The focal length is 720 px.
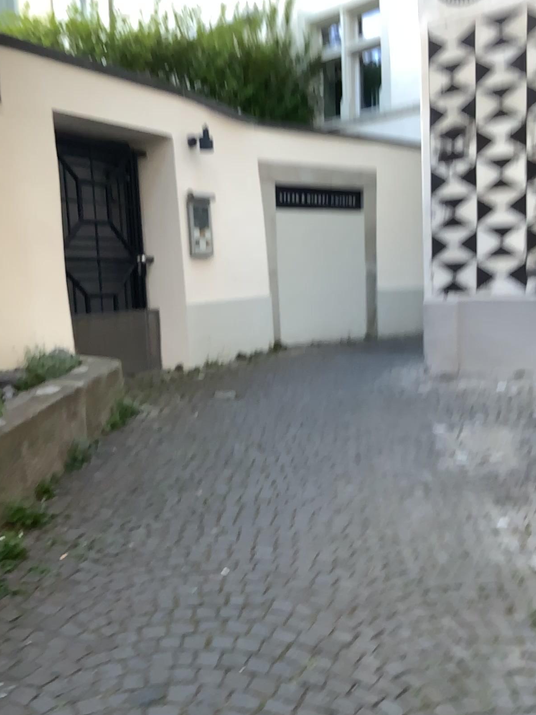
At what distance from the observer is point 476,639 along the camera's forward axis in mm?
2286

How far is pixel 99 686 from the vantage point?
203cm

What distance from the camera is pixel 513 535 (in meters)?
3.05

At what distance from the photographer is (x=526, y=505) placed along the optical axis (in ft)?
11.0

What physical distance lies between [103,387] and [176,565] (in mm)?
2126

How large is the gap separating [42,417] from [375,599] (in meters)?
1.91

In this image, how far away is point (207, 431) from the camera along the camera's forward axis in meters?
4.73

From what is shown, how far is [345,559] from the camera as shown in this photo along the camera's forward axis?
2.86 meters

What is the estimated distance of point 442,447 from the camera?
170 inches

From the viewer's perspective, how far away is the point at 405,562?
283cm

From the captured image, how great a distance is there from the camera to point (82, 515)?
10.9 ft

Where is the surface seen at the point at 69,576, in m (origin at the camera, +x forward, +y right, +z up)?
(2.72, -0.75, -0.83)

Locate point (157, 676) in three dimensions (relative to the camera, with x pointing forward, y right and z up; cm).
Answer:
(208, -32, -93)

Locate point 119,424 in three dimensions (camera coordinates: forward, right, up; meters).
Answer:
(4.91, -1.01, -0.46)

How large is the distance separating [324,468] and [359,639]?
173 centimetres
